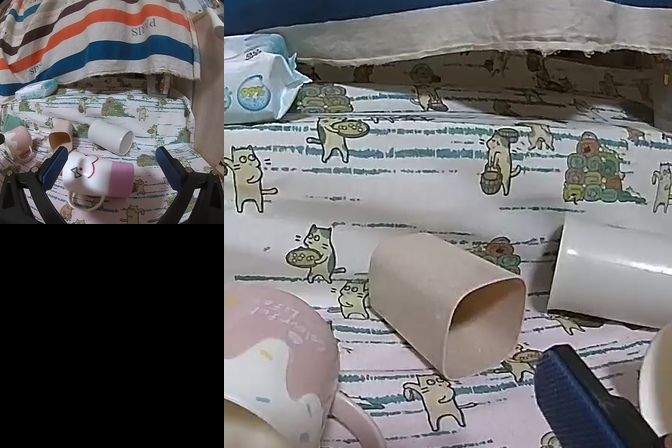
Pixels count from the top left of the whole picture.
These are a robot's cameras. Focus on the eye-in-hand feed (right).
Operator: I'd like the distance from the camera to the beige cup seen at [448, 312]. Report lengths in centimetres.
Robot: About 25.9cm from the camera.
Operator: More than 30cm between the camera and the pink-and-white mug seen at [242, 400]? Reply YES or NO.
Robot: NO
Operator: Which is more close to camera, the surface at [484, 143] or the surface at [283, 323]?
Robot: The surface at [283, 323] is in front.
Operator: distance camera the white cup seen at [617, 283]
Report lengths in centimetres.
Robot: Close to 33.8cm.
Operator: The surface at [299, 16] closer than 10cm to the lens? Reply YES or NO.
Robot: NO
Operator: How far is the white cup seen at [617, 283] to the beige cup seen at [448, 312]? Report lengths in centimetres.
Robot: It comes to 15.6cm.
Operator: From the camera, how far is the surface at [626, 185]? Report lengths in centimetres.
Robot: The depth is 41.6cm.
Operator: From the camera, how far is the surface at [248, 23]? Report lengths in centimetres.
Robot: I'd estimate 34.6cm.
